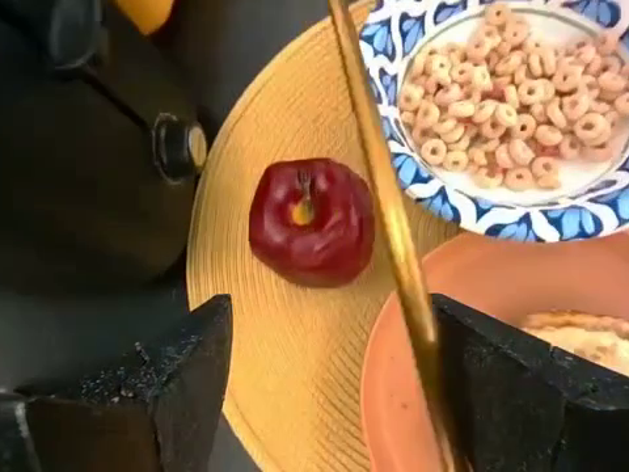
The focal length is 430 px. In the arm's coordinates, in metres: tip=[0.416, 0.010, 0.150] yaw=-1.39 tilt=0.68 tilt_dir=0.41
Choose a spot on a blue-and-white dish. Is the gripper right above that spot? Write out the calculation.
Blue-and-white dish: pixel (619, 194)
Going straight down, the gripper lands at: (354, 348)
Gap right in the picture ≈ 0.130 m
Gap up in the picture ≈ 0.066 m
Picture right, in the arm's axes = (cos(yaw), sin(yaw)) = (cos(-1.39), sin(-1.39)) = (0.180, -0.984)
Picture up, in the arm's axes = (-sin(yaw), cos(yaw)) = (0.984, 0.180)
Move = gap right * picture right + gap up * picture up = 0.130 * (0.180, -0.984) + 0.066 * (0.984, 0.180) = (0.088, -0.116) m
Goal = tip + move = (0.416, 0.010) + (0.088, -0.116) = (0.504, -0.106) m
Length of the move = sqrt(0.088^2 + (-0.116)^2) = 0.146 m
Lined up (within 0.02 m)? 0.146 >= 0.02, so no
